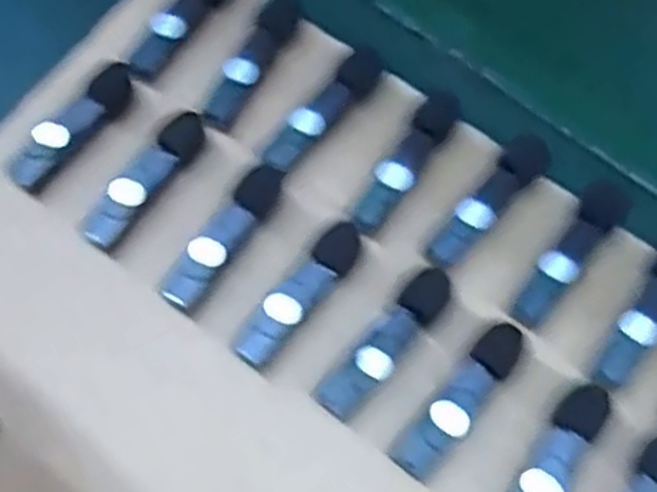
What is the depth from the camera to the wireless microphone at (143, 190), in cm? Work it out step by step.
Opposite edges: (198, 117), (87, 241)
True size across the line of sight ≈ 6.5 cm
Size in the image = √((198 − 87)² + (241 − 117)²) = 166 px
Focal length ≈ 870 px
Depth = focal length × true size ÷ size in the image = 870 × 6.5 ÷ 166 = 34.1 cm
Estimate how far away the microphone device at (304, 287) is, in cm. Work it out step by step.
Opposite edges: (356, 228), (240, 359)
True size across the line of sight ≈ 6.5 cm
Size in the image = √((356 − 240)² + (359 − 228)²) = 175 px
Depth = focal length × true size ÷ size in the image = 870 × 6.5 ÷ 175 = 32.3 cm
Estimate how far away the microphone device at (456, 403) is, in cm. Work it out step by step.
Opposite edges: (518, 329), (404, 470)
True size across the line of sight ≈ 6.5 cm
Size in the image = √((518 − 404)² + (470 − 329)²) = 181 px
Depth = focal length × true size ÷ size in the image = 870 × 6.5 ÷ 181 = 31.2 cm
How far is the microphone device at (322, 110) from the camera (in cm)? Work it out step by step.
Opposite edges: (267, 165), (378, 55)
True size across the line of sight ≈ 6.2 cm
Size in the image = √((378 − 267)² + (165 − 55)²) = 156 px
Depth = focal length × true size ÷ size in the image = 870 × 6.2 ÷ 156 = 34.6 cm
